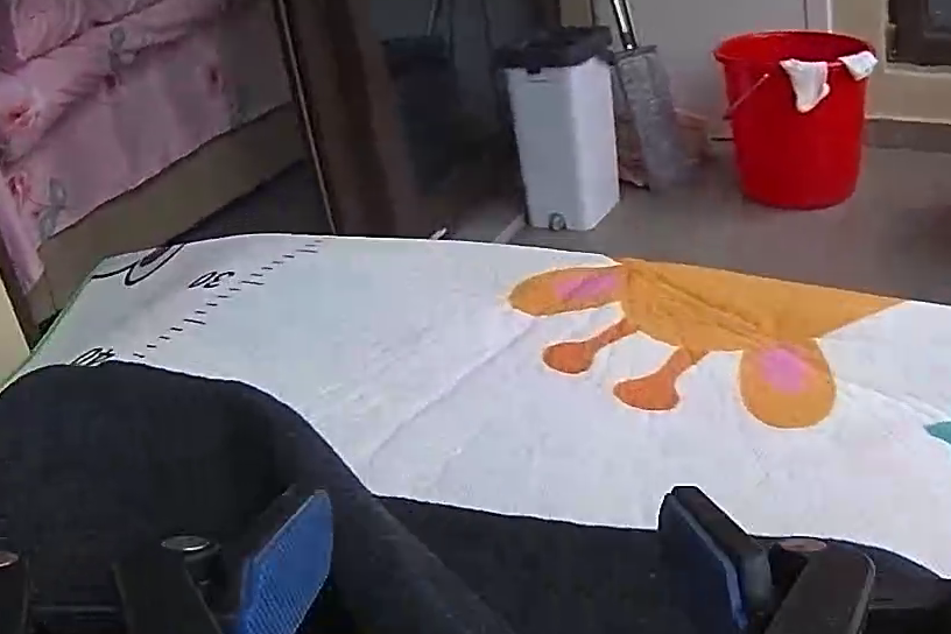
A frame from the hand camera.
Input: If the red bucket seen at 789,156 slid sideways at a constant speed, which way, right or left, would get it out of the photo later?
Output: left
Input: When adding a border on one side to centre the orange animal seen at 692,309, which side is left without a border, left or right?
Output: left
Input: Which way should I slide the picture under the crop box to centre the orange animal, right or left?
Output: left
